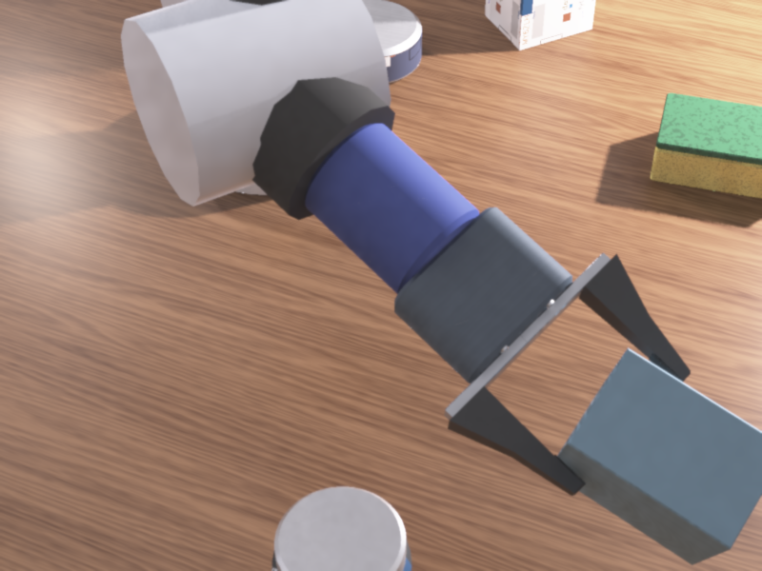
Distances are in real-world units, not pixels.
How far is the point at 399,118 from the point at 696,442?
0.484 metres

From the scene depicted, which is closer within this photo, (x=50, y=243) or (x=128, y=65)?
(x=128, y=65)

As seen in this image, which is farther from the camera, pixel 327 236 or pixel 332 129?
pixel 327 236

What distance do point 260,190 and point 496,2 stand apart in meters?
0.298

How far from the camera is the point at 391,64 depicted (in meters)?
1.014

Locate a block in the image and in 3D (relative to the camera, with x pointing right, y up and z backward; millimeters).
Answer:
(667, 460), at (135, -82, -580)

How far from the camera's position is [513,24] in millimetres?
1057

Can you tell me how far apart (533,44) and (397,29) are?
124mm

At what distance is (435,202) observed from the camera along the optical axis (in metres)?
0.633

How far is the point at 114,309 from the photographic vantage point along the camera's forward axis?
0.851 metres

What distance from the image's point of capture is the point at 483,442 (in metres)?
0.626

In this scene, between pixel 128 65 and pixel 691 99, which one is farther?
pixel 691 99

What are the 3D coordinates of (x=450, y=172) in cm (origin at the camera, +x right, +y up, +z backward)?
(5.3, 8.7, -94.9)

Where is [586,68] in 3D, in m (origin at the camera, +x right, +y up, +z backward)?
(0.174, 0.184, -1.043)

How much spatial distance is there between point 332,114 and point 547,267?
13.6cm

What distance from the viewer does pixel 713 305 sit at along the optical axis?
2.769ft

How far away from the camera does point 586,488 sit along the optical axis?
0.638 meters

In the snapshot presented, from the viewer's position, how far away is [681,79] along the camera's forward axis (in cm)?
102.9
